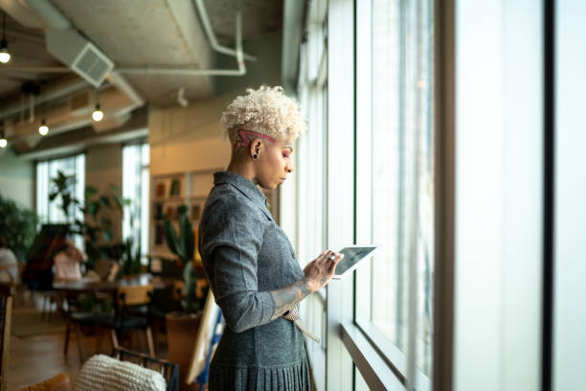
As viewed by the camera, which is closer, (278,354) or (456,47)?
(456,47)

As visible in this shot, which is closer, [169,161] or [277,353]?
[277,353]

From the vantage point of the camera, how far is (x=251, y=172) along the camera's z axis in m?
1.40

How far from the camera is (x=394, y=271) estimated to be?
1.91m

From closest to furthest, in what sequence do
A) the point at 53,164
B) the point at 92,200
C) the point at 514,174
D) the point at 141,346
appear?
the point at 514,174 < the point at 141,346 < the point at 92,200 < the point at 53,164

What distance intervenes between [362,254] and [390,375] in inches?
16.0

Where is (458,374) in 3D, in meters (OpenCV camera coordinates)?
(0.25, 0.27, 0.70)

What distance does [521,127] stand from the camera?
0.68 meters

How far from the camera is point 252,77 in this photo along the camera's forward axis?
6.71m

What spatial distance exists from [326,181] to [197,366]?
176 cm

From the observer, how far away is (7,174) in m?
15.2

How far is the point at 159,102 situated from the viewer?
25.5 ft

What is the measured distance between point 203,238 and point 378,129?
117cm

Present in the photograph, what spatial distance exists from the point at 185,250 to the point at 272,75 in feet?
9.32

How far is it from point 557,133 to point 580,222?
0.42 ft

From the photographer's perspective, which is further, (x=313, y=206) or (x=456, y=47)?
(x=313, y=206)

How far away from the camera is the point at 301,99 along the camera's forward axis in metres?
5.11

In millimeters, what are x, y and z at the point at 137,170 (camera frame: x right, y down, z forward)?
(-3842, -627, 11508)

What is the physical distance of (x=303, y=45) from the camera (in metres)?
4.52

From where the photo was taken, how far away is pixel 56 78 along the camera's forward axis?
9367 millimetres

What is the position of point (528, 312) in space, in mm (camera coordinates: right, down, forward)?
(341, 170, 676)

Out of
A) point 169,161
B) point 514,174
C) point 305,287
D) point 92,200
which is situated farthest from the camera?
point 92,200

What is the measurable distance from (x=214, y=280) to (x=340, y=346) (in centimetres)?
118
